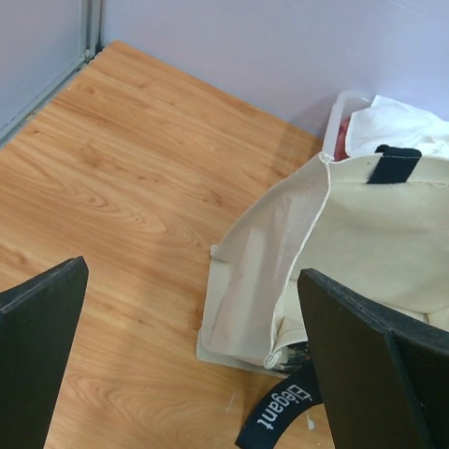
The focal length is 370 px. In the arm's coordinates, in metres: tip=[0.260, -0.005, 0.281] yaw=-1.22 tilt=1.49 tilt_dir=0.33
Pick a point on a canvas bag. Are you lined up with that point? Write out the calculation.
Canvas bag: pixel (398, 238)
Spot straight below the gripper: (120, 393)
Error right in the picture ≈ 0.265 m
Error up in the picture ≈ 0.150 m
Picture right, in the arm's axes = (cos(yaw), sin(yaw)) = (cos(-1.22), sin(-1.22)) = (0.344, -0.939)
Picture up, in the arm's axes = (-sin(yaw), cos(yaw)) = (0.939, 0.344)
Move = error right × picture right + error up × picture up = 0.265 × (0.344, -0.939) + 0.150 × (0.939, 0.344) = (0.232, -0.197) m
New position = tip + move = (0.260, -0.005) + (0.232, -0.197) = (0.492, -0.202) m
Distance to move = √(0.232² + (-0.197)²) = 0.304 m
Lined up (within 0.02 m)? 0.304 ≥ 0.02, so no
